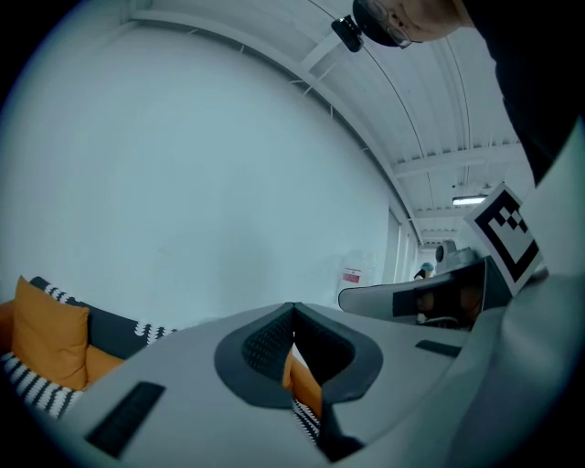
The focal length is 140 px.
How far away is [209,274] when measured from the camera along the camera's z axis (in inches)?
22.77

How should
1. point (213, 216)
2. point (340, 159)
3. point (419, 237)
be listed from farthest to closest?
1. point (419, 237)
2. point (340, 159)
3. point (213, 216)

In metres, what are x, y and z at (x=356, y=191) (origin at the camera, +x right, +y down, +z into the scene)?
(0.678, -0.460, 1.343)

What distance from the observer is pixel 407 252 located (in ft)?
10.385

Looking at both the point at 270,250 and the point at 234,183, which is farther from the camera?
the point at 270,250

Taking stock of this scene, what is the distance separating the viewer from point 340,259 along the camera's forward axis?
113.1 cm

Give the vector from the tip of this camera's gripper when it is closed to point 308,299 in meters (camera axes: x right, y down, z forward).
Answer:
(0.104, 0.400, 0.806)

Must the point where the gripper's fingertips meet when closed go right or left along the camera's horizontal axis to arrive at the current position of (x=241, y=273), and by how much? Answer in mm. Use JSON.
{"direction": "left", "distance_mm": 266}

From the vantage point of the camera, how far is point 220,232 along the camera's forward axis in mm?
618

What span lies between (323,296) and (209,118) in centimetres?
139.9

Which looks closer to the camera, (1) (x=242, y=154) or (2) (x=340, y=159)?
(1) (x=242, y=154)

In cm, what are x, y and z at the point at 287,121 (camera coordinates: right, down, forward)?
(-3.8, -85.9, 86.6)

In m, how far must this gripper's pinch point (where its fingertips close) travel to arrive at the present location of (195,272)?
0.635

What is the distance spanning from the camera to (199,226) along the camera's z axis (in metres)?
0.563

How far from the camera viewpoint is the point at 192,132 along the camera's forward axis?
0.523m

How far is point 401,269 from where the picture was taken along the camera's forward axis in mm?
2913

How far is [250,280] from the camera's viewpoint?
69.2cm

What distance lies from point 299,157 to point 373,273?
1.023 m

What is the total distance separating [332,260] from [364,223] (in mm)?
659

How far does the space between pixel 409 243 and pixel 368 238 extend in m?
3.199

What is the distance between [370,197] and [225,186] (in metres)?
1.599

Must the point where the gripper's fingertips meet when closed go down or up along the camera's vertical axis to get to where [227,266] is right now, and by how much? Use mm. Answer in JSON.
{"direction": "down", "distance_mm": 100}

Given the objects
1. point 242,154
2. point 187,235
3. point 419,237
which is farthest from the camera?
point 419,237

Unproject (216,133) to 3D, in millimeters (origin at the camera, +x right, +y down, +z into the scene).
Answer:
(-414, -550, 595)

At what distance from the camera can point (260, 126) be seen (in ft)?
2.432

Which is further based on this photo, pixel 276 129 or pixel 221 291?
pixel 276 129

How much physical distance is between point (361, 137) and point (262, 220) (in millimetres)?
1609
